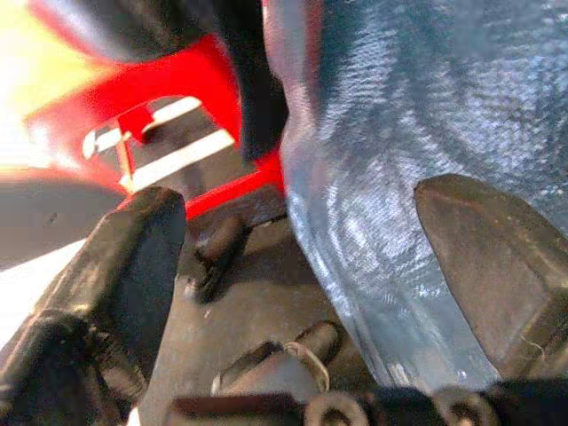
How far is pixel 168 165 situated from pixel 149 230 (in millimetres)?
767

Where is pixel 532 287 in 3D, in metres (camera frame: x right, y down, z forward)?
(0.043, 0.013, 0.061)

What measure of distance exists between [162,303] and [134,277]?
1.5cm

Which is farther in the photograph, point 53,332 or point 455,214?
point 455,214

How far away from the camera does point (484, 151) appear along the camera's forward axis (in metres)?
0.132

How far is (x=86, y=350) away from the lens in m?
0.056

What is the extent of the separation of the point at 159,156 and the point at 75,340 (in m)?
0.821

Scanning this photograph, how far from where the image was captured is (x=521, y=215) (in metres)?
0.071

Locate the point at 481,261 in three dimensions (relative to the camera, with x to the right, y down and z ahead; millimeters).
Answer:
(41, 11, 75)

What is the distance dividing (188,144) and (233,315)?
0.385 meters

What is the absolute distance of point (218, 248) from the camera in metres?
0.689

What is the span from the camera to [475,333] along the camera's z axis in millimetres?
82

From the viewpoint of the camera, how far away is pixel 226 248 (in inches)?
27.41

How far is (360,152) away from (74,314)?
0.183 metres

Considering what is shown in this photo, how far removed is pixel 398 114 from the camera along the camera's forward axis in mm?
166

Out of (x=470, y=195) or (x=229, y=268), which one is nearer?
(x=470, y=195)

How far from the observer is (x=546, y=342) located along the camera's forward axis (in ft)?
0.202

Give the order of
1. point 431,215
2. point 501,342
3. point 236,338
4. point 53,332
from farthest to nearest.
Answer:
point 236,338, point 431,215, point 501,342, point 53,332

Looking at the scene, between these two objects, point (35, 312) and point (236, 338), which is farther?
point (236, 338)

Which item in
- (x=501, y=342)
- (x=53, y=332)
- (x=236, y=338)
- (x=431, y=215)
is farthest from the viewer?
(x=236, y=338)

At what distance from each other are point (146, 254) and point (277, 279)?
24.92 inches

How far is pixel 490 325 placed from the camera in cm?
7.6

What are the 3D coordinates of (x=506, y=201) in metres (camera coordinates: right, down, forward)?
(0.047, -0.002, 0.076)
